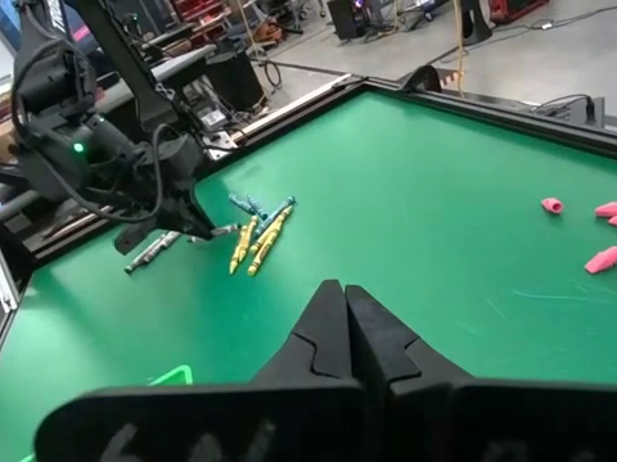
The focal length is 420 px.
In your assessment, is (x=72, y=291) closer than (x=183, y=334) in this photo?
No

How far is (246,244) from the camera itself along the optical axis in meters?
0.530

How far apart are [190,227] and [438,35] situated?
3917 millimetres

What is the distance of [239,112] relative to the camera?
11.693 ft

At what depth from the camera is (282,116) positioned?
0.863m

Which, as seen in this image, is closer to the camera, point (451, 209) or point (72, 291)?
point (451, 209)

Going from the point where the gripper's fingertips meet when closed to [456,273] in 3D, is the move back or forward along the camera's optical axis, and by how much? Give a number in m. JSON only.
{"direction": "forward", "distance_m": 0.256}

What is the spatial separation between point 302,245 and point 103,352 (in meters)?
0.258

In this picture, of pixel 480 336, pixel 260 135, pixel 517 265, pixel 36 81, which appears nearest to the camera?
pixel 480 336

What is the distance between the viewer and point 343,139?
69.6 cm

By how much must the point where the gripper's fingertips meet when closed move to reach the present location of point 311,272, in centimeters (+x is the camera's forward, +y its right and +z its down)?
(33.4, -0.6, 2.5)

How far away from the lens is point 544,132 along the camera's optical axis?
47.6cm

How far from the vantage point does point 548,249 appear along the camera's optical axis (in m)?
0.347

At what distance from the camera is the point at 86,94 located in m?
0.444

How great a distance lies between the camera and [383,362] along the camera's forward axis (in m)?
0.069

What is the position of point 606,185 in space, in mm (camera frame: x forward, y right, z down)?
(381, 272, -42)

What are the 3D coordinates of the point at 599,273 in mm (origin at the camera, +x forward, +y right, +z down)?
(310, 216, 32)

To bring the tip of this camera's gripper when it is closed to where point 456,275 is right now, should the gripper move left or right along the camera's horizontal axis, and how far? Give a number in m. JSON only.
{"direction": "right", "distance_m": 0.119}

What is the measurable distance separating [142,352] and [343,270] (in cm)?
23.3

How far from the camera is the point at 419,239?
0.421 metres

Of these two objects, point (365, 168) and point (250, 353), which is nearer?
point (250, 353)

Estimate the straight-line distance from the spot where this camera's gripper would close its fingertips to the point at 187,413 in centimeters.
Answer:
7.5

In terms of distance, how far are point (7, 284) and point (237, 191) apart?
403mm

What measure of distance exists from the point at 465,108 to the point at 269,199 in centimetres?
30.9

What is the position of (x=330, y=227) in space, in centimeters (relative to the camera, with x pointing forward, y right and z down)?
(50.0, 2.7, -0.4)

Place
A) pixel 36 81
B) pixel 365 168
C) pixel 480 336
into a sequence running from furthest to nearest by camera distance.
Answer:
pixel 365 168
pixel 36 81
pixel 480 336

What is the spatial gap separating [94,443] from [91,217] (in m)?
0.879
